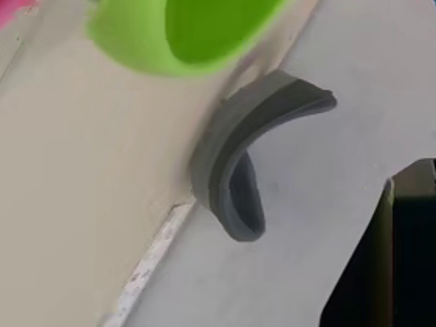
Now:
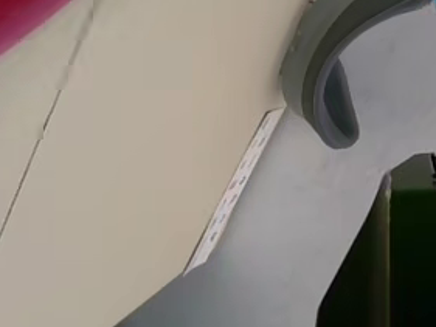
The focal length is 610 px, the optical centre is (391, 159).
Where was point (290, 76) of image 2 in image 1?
[199, 171]
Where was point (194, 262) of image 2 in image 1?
out of view
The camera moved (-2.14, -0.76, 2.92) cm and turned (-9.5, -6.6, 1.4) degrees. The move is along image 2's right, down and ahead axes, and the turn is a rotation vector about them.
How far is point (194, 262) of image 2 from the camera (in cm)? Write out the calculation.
Same point in image 1: out of view, so can't triangulate
Estimated depth ≈ 63.0 cm
